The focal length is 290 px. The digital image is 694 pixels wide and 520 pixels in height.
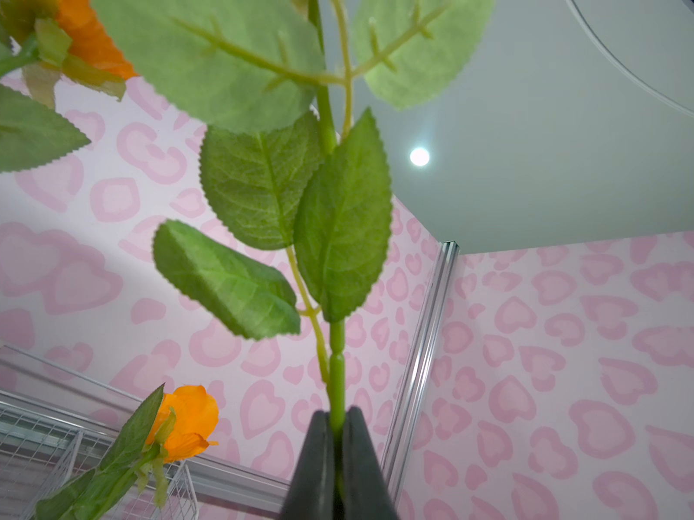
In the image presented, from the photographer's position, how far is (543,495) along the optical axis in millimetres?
437

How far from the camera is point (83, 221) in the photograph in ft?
1.06

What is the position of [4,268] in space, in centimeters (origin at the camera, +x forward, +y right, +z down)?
(27.7, -34.9, 0.8)

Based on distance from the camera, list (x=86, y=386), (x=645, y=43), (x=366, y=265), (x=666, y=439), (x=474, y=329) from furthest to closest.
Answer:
(x=474, y=329) → (x=666, y=439) → (x=645, y=43) → (x=86, y=386) → (x=366, y=265)

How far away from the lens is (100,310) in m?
0.32

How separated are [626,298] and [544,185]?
0.700 feet

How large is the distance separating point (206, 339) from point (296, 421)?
0.20m

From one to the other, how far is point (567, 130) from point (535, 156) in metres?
0.05

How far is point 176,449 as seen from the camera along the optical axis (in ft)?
0.78

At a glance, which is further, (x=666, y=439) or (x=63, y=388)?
(x=666, y=439)

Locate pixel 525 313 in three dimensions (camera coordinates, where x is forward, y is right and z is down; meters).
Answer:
(0.588, 0.345, 0.098)

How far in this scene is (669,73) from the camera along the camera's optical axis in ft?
1.14

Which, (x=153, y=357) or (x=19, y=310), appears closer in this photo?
(x=19, y=310)

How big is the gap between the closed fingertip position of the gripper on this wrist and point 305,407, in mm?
435

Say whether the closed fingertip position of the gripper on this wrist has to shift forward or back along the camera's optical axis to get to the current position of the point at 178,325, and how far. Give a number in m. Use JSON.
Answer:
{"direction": "forward", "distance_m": 0.281}

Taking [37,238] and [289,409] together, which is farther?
[289,409]

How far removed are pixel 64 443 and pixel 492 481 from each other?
57.6 centimetres

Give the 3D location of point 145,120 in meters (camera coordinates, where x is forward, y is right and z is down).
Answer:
(0.375, -0.269, -0.174)

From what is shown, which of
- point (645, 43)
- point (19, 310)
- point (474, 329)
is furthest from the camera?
point (474, 329)

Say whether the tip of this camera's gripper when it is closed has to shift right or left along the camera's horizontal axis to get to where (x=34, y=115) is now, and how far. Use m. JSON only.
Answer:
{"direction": "left", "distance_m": 0.132}

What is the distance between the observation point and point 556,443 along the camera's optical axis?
45.7cm

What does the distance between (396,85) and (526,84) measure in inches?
17.16

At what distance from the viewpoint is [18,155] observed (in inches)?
4.58

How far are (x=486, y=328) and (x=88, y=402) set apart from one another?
0.66 metres

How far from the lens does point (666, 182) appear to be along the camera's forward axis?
0.44 m

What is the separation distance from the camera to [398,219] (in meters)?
0.69

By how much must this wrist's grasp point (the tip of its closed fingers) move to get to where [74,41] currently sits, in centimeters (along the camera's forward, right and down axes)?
(2.8, -11.7, -14.2)
